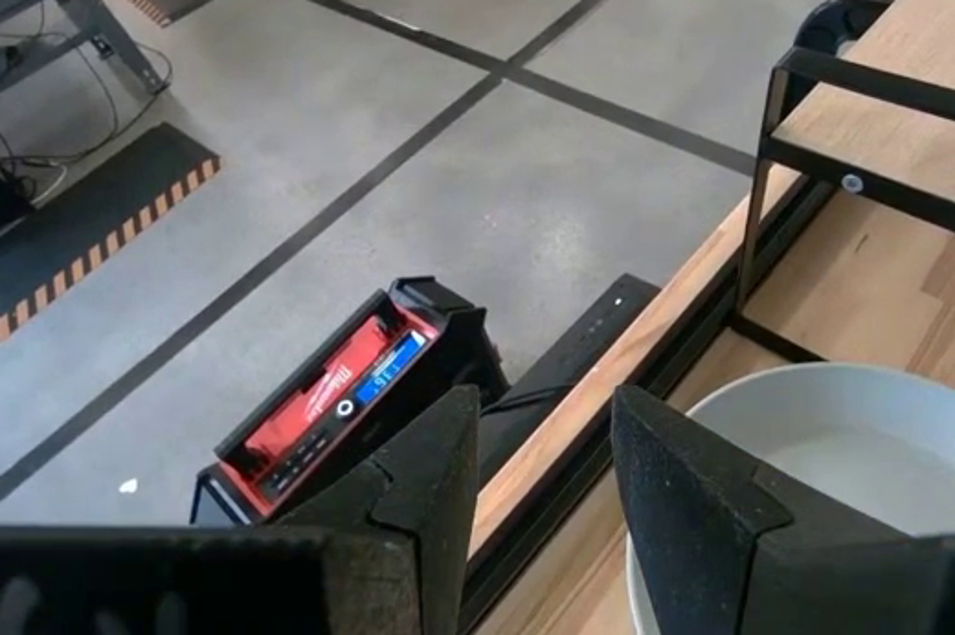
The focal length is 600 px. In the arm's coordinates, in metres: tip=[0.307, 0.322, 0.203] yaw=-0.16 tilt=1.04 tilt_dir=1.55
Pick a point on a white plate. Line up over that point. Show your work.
White plate: pixel (869, 432)
Where the gripper would land: (629, 629)
Gap right in the picture ≈ 0.129 m
Gap up in the picture ≈ 0.081 m
Picture right, in the arm's axes = (cos(yaw), sin(yaw)) = (cos(-0.16), sin(-0.16)) = (0.987, -0.159)
Picture up, in the arm's axes = (-sin(yaw), cos(yaw)) = (0.159, 0.987)
Move = gap right × picture right + gap up × picture up = 0.129 × (0.987, -0.159) + 0.081 × (0.159, 0.987) = (0.140, 0.059) m
Goal = tip + move = (0.307, 0.322) + (0.140, 0.059) = (0.447, 0.381) m
Distance to move = √(0.140² + 0.059²) = 0.152 m
Lined up already (within 0.02 m)? 0.152 ≥ 0.02, so no
